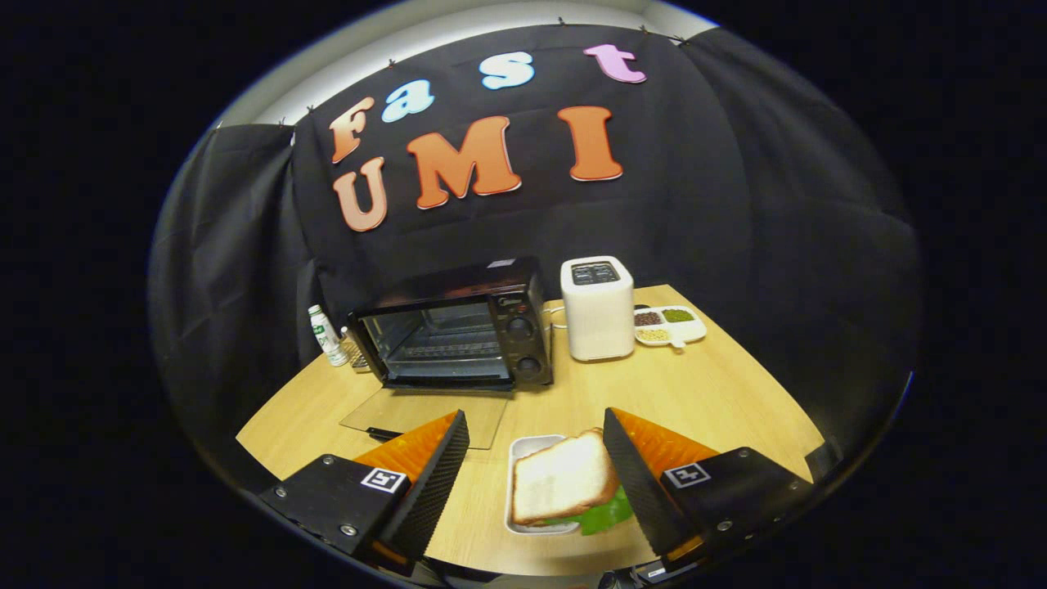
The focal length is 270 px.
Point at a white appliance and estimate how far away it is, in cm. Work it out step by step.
Location: (594, 276)
Opposite edges: (565, 311), (633, 303)
Span in pixels = sqrt((633 - 565)^2 + (311 - 303)^2) = 68 px
Physical span: about 10.7 cm
Distance from the camera = focal length * physical span / span in pixels = 270 * 10.7 / 68 = 42.5 cm
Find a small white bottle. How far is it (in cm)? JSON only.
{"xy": [325, 334], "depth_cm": 52.0}
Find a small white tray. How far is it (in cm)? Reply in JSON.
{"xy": [525, 447], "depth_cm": 25.2}
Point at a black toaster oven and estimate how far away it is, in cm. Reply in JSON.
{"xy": [452, 332], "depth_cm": 52.5}
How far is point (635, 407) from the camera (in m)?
0.322
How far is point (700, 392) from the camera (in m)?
0.311
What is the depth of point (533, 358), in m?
0.366
